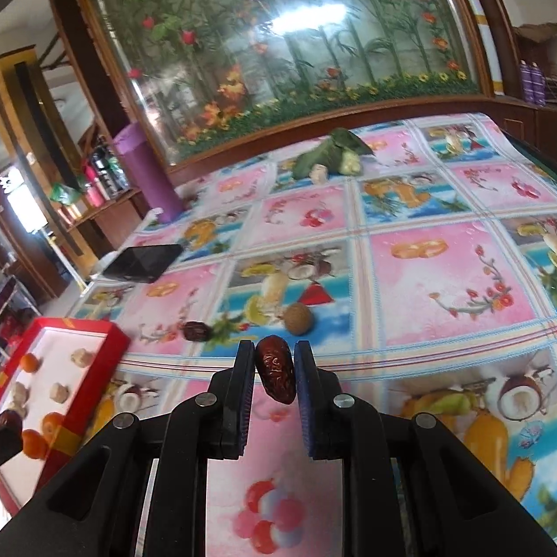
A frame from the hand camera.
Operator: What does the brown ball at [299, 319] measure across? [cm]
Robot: About 2.2 centimetres across.
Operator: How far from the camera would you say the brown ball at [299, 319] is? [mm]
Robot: Maybe 186 millimetres.
